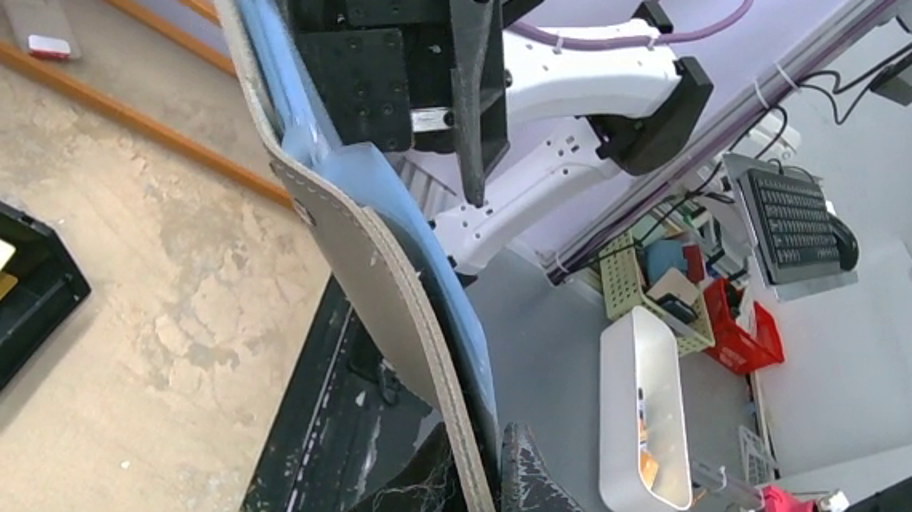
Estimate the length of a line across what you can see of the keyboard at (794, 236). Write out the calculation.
Physical size ≈ 14.8 cm
Edges: (778, 174), (806, 279)
Size in the image = √((806 − 778)² + (279 − 174)²) = 109 px
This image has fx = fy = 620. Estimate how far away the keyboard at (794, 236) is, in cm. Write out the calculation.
Depth = focal length × physical size ÷ size in the image = 620 × 14.8 ÷ 109 = 84.2 cm
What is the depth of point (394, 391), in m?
0.71
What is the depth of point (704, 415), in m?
2.87
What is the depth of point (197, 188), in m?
0.68
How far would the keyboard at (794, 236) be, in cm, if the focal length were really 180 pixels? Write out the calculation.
Depth = focal length × physical size ÷ size in the image = 180 × 14.8 ÷ 109 = 24.4 cm
